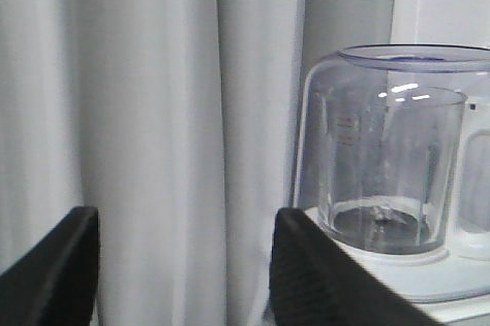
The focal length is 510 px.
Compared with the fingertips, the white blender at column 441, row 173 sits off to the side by 24.9 centimeters right.
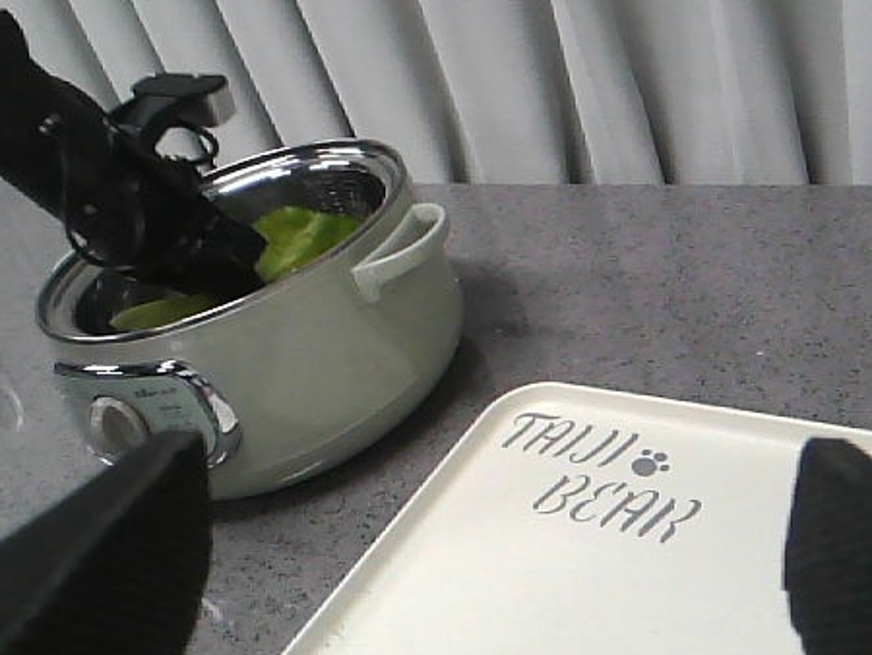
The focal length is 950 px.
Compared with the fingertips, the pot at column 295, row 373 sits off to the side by 11.2 centimeters left.
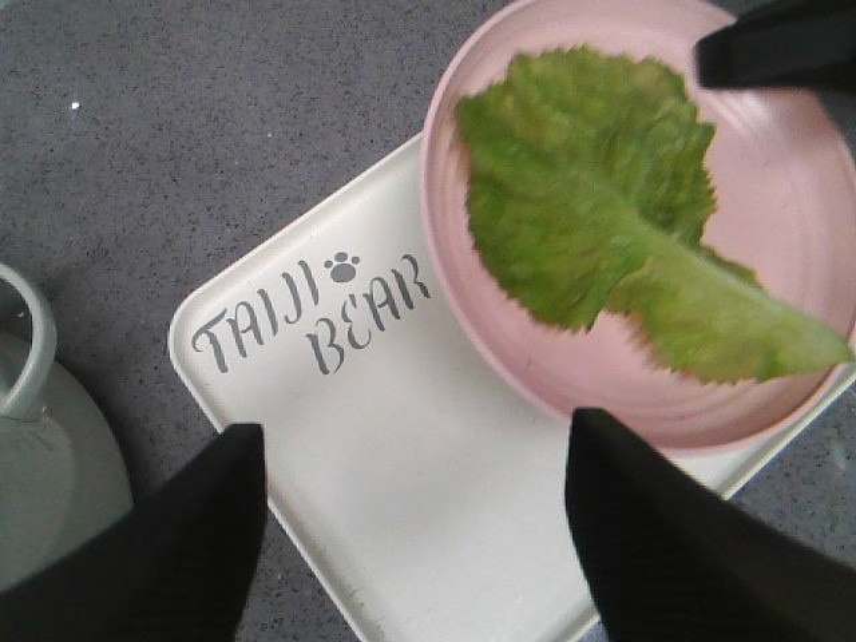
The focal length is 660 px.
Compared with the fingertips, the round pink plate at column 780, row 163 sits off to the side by 17.0 centimeters right.
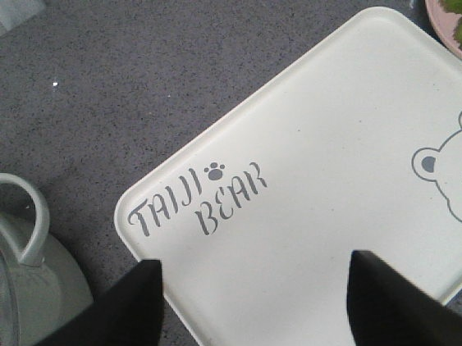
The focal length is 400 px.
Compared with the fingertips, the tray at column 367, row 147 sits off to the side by 11.8 centimeters right.
